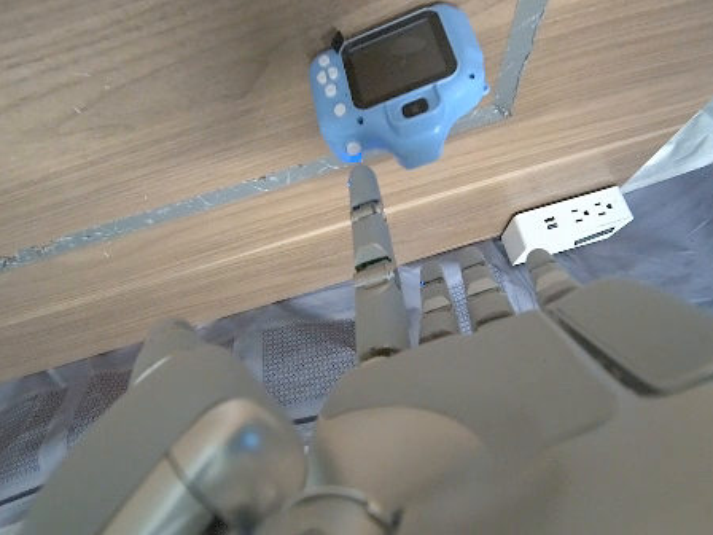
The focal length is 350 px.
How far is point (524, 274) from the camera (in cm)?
49.1
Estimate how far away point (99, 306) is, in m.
0.376
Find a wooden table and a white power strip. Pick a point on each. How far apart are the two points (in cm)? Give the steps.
Wooden table: at (91, 105), depth ≈ 17.4 cm
White power strip: at (567, 223), depth ≈ 44.3 cm
Offset across the image ≈ 37.3 cm
Depth offset = 44.3 - 17.4 = 26.9 cm
Total distance = √(offset across the image² + depth offset²) = √(37.3² + 26.9²) = 46.0 cm
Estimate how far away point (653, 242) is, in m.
0.483
